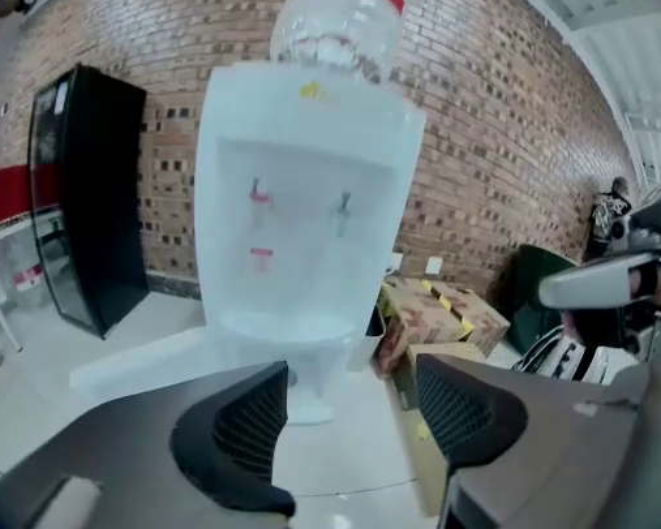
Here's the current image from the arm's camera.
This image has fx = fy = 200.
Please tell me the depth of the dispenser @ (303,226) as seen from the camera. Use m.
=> It's 0.258 m away.
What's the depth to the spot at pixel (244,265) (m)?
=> I'd say 0.286 m.
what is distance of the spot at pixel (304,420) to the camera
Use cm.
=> Roughly 52.2 cm.
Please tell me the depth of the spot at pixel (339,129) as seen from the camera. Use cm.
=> 20.8 cm, roughly.
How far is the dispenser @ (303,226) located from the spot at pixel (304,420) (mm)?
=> Somewhere around 601 mm.
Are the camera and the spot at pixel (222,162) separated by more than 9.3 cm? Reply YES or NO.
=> YES
